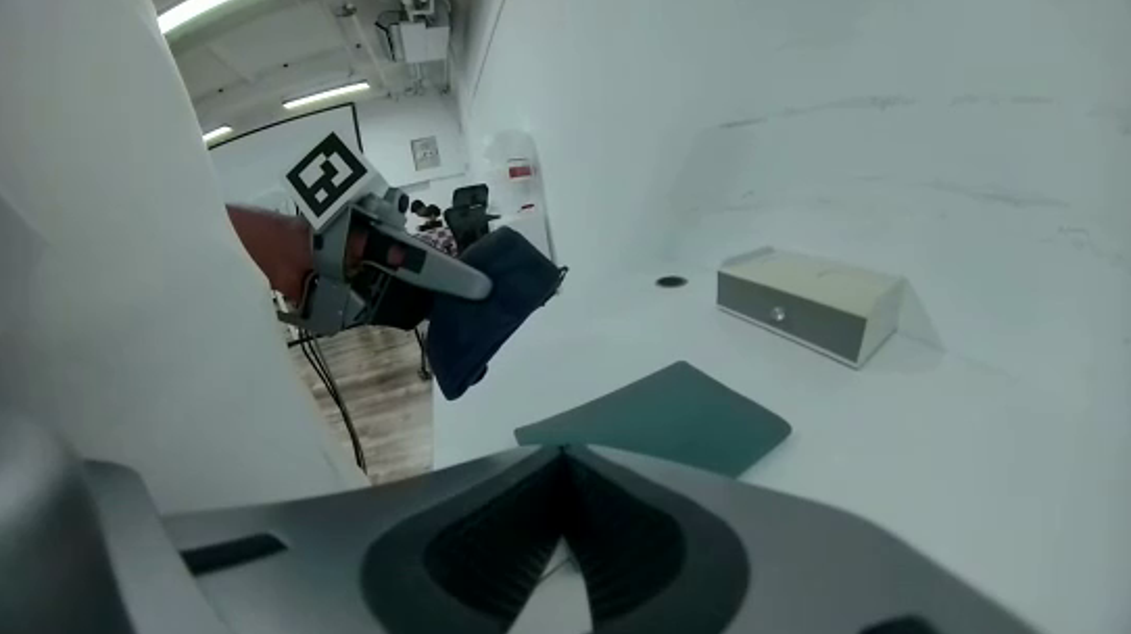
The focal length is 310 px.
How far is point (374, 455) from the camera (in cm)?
115.6
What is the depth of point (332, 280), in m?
0.21
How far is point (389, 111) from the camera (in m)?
3.75
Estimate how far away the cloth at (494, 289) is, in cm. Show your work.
True size ≈ 13.2 cm
Edges: (431, 362), (532, 246)
Size in pixels = √((532 − 431)² + (362 − 246)²) = 154 px
Distance = focal length × true size ÷ size in pixels = 310 × 13.2 ÷ 154 = 26.6 cm
